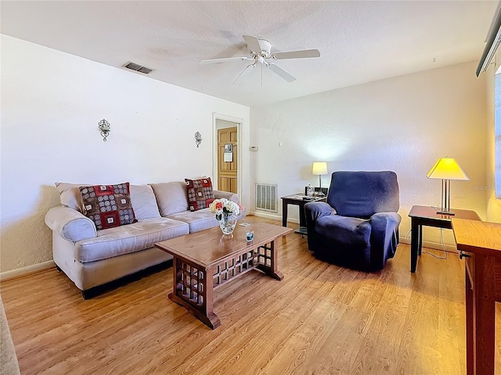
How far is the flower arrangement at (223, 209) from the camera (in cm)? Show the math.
Opposite edges: (209, 211), (241, 206)
True size: about 29.2 cm
Size in the image = sqrt((241 - 209)^2 + (211 - 206)^2) = 32 px
Focal length: about 240 px
Distance = focal length * true size / size in the image = 240 * 29.2 / 32 = 219.0 cm
